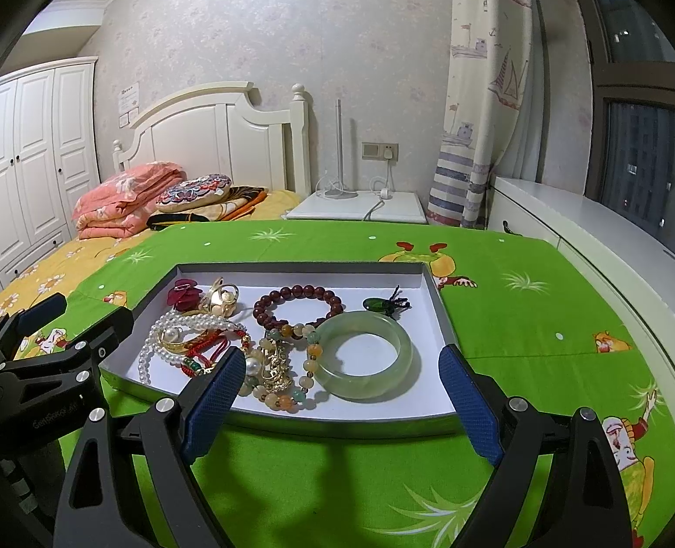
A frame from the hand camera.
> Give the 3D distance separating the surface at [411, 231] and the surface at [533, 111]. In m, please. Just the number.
0.660
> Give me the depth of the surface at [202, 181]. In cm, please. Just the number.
108.1
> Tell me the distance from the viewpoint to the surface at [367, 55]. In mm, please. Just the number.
964
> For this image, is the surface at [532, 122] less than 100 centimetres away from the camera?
Yes.
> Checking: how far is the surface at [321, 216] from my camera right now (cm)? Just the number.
99.2
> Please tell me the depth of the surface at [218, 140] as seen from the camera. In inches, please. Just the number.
49.8
